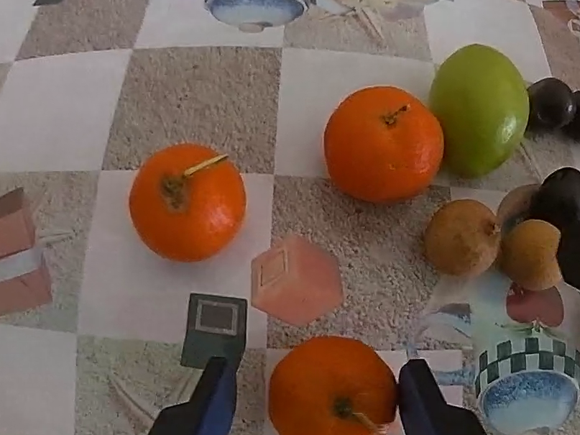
What would the coordinates of the green mango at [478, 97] be in the camera's reference frame (x right, y down, z forward), in m? (0.057, -0.053, 0.137)
